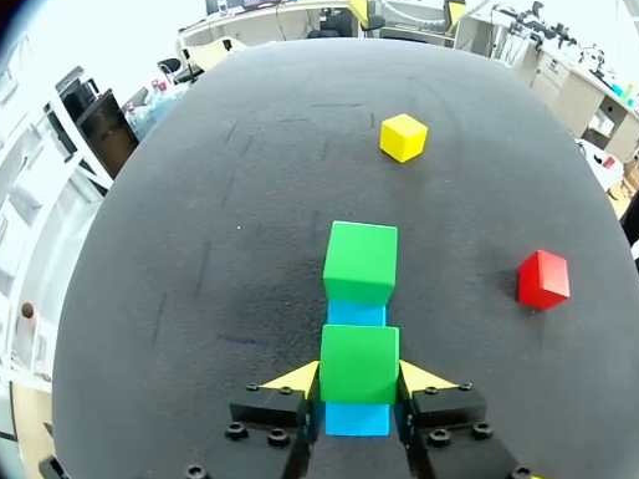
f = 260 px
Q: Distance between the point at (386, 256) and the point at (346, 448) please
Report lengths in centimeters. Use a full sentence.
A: Measured point to point, the point at (386, 256) and the point at (346, 448) are 11.3 centimeters apart.
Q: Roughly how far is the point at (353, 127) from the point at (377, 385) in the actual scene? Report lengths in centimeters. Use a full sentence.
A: The segment joining the point at (353, 127) and the point at (377, 385) has a length of 25.0 centimeters.
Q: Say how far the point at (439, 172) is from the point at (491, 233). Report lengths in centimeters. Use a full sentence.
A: As the crow flies, the point at (439, 172) to the point at (491, 233) is 7.4 centimeters.
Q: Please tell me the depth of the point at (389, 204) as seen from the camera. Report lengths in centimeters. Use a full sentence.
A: The point at (389, 204) lies at roughly 20.1 centimeters from the camera.
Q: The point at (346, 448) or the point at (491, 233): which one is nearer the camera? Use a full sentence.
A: Looking at the point at (346, 448) and the point at (491, 233), the camera sits closer to the point at (346, 448).
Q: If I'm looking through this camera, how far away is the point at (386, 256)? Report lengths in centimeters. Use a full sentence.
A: By my estimate, the point at (386, 256) is 11.0 centimeters from the camera.
